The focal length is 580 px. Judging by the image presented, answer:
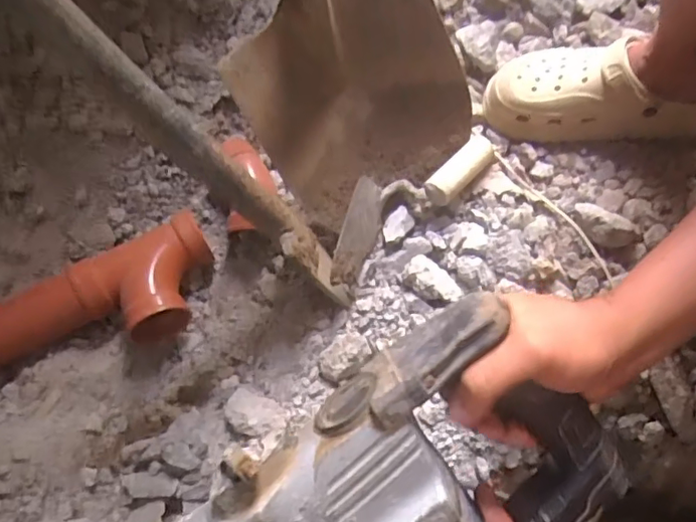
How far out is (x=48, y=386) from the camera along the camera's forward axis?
0.610m

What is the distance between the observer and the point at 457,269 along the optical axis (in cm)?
60.1

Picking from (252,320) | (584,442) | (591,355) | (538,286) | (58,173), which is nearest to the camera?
(591,355)

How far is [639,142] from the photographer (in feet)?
2.141

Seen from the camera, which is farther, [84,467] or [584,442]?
[84,467]

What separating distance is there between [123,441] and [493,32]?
644mm

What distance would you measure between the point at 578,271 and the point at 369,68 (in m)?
0.298

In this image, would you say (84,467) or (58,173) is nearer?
(84,467)

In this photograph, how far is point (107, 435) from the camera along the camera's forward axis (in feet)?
2.000

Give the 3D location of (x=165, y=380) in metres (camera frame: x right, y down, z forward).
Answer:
(-0.192, 0.127, 0.636)

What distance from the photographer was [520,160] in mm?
663

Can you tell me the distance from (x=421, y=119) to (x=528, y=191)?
14.3 cm

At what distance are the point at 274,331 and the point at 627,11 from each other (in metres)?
0.642

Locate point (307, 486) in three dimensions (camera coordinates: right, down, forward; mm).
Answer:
(-22, 127, 330)

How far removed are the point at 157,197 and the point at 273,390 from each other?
0.921 feet

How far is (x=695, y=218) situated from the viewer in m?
0.354

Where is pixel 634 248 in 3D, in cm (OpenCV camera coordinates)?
(30.1, -1.3, 58.6)

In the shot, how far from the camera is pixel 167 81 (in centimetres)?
71.8

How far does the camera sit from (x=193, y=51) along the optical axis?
28.28 inches

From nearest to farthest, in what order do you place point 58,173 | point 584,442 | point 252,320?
point 584,442 → point 252,320 → point 58,173

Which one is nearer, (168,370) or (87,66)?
(87,66)

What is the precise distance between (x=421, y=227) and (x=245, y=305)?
0.210 metres

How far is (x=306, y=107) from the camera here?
0.605 metres
